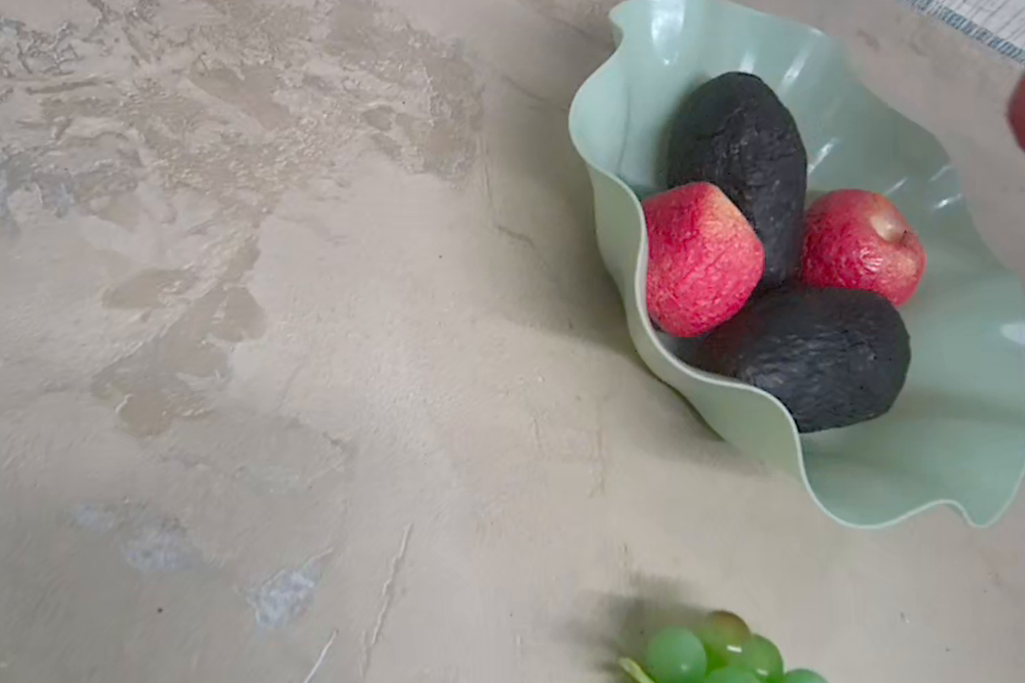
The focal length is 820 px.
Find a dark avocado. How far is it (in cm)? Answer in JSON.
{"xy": [735, 145], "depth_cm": 33.9}
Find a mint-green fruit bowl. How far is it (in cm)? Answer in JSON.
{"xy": [947, 451], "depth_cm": 32.4}
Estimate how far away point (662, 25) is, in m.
0.350
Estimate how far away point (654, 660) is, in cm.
25.2
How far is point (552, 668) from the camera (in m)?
0.259
